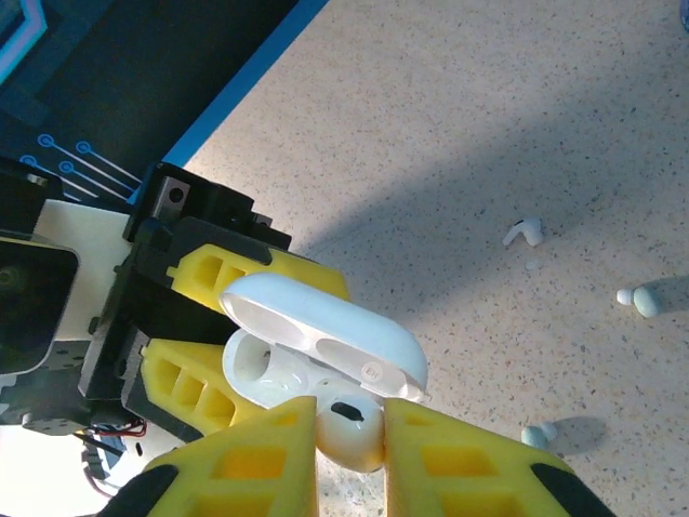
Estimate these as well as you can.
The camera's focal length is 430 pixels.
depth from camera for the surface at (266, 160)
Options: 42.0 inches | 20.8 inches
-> 20.8 inches
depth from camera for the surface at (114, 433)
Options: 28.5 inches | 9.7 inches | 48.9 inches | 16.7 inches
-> 16.7 inches
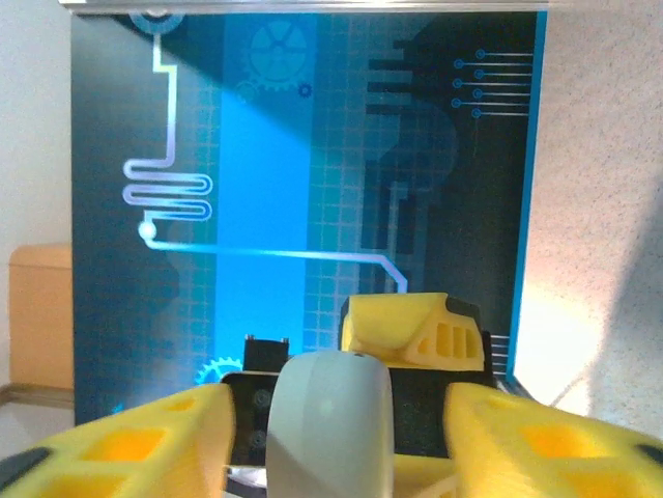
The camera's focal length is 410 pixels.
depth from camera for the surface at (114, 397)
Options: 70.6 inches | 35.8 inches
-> 35.8 inches
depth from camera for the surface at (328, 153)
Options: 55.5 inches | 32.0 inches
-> 32.0 inches
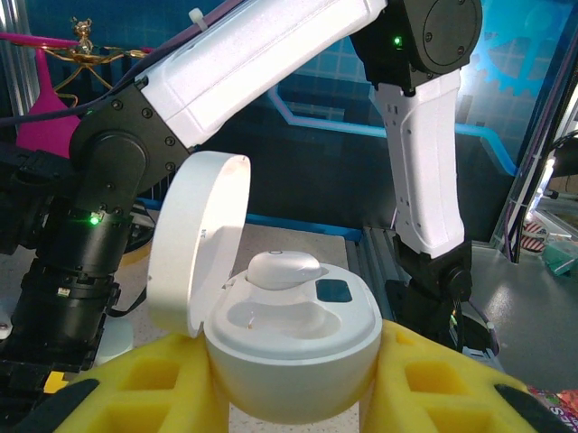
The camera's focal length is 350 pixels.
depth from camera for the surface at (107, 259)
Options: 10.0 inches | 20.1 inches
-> 10.0 inches
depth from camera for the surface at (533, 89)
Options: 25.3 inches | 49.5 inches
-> 25.3 inches
